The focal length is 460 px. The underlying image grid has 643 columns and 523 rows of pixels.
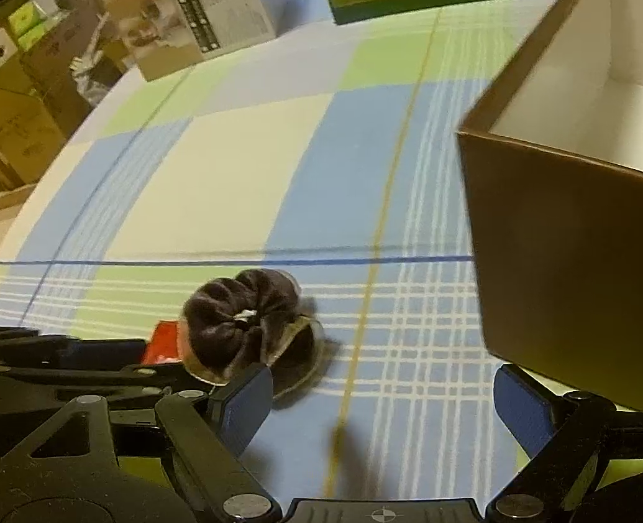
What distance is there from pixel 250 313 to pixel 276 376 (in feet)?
0.102

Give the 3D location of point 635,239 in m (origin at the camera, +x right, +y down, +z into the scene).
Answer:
(0.075, -0.006, 0.094)

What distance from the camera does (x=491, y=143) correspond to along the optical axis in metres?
0.104

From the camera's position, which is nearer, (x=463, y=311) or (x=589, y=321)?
(x=589, y=321)

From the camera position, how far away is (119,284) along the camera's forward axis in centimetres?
31.0

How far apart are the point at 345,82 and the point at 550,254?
303 mm

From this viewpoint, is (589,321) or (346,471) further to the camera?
(346,471)

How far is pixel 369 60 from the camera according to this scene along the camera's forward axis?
1.284ft

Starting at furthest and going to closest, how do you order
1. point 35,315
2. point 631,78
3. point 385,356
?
point 35,315
point 631,78
point 385,356

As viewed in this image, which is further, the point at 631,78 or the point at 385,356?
the point at 631,78

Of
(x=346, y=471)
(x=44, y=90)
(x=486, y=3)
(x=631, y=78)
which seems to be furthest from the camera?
(x=44, y=90)

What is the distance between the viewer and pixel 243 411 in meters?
0.109

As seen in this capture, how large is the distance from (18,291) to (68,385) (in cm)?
28.6

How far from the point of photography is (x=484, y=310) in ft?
0.548

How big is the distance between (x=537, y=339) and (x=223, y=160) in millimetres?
278

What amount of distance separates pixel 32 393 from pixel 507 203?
15.3 cm

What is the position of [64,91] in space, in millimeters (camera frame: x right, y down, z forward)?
(-668, -424, 1002)

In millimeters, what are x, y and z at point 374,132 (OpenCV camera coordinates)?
(36, -91, 320)

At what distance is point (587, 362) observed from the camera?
148 millimetres

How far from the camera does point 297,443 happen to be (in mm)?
198

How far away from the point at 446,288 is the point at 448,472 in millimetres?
92

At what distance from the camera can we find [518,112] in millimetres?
131

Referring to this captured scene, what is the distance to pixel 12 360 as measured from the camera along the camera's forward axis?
177mm
